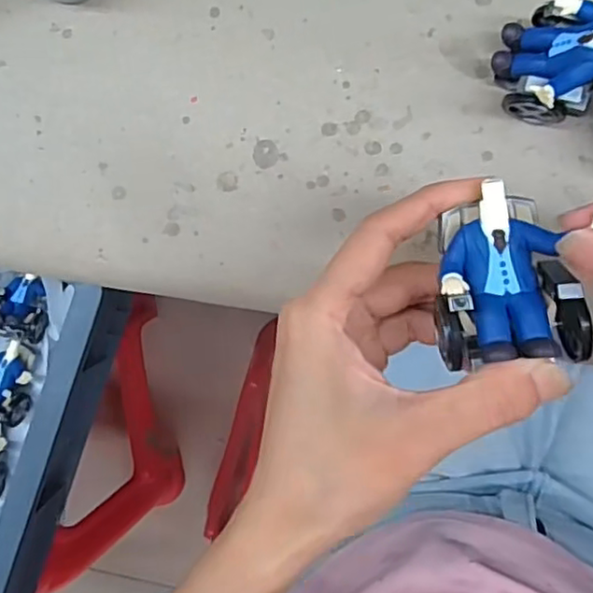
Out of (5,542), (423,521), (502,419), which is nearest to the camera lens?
(502,419)

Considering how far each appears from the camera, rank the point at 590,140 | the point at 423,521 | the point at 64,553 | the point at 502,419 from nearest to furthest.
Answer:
the point at 502,419 < the point at 590,140 < the point at 423,521 < the point at 64,553

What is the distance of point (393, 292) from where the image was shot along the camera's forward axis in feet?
0.811

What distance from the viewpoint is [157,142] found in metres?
0.312

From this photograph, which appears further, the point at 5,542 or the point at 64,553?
the point at 64,553

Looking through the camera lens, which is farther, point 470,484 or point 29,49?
point 470,484

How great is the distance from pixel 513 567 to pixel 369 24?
293mm

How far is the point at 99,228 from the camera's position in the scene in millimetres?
314

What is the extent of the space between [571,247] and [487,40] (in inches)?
5.80

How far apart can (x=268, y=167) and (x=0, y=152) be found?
0.145m

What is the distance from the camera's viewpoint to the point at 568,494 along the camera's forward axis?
45.0cm

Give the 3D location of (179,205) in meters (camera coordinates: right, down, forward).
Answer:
(-0.060, -0.047, 0.313)

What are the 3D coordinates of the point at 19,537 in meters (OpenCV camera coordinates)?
(-0.201, 0.173, 0.449)

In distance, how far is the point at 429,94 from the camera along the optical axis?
306 millimetres

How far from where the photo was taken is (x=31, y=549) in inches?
21.16

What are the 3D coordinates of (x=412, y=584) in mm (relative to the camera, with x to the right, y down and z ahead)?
(59, 150, 354)

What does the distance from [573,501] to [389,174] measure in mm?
274

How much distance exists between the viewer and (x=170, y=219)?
313 millimetres

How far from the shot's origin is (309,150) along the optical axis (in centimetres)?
31.0

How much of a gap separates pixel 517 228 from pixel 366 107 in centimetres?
11.8

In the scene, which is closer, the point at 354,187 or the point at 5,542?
the point at 354,187

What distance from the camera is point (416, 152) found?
0.309 metres

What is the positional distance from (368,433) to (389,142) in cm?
15.6
